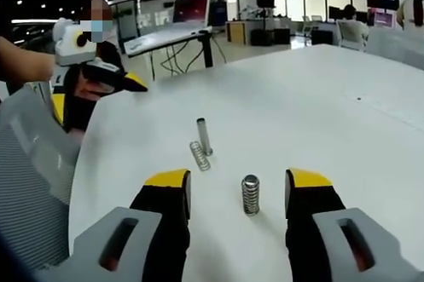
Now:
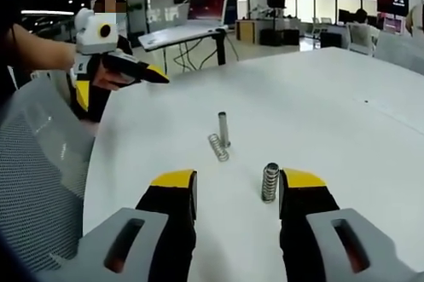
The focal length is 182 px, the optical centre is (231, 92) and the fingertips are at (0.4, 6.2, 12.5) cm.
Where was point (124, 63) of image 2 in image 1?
[102, 72]
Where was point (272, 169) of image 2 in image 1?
[251, 182]
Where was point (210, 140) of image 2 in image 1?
[191, 147]
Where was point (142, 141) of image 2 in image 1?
[125, 149]
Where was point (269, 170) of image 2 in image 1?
[247, 183]
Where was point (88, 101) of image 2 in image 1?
[63, 115]
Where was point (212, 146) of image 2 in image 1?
[193, 154]
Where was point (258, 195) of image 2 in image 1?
[240, 207]
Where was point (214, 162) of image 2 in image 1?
[196, 170]
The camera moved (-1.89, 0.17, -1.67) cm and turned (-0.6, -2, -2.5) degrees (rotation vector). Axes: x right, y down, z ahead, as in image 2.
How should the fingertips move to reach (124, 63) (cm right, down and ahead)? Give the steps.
In image 1: (102, 72)
Lens distortion: too large to triangulate
Depth ≈ 26.7 cm
Right of the camera ≈ -18.3 cm
Down from the camera ≈ -4.9 cm
Offset = (right, down, depth) - fingertips = (-18.3, -4.9, 26.7) - (0.4, 6.2, 12.5) = (-18.7, -11.1, 14.2) cm
Between the fingers? no
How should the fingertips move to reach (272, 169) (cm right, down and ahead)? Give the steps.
In image 1: (251, 182)
Lens distortion: too large to triangulate
Depth ≈ 15.9 cm
Right of the camera ≈ 3.9 cm
Down from the camera ≈ 7.5 cm
Offset = (right, down, depth) - fingertips = (3.9, 7.5, 15.9) - (0.4, 6.2, 12.5) = (3.5, 1.3, 3.4) cm
Between the fingers? no
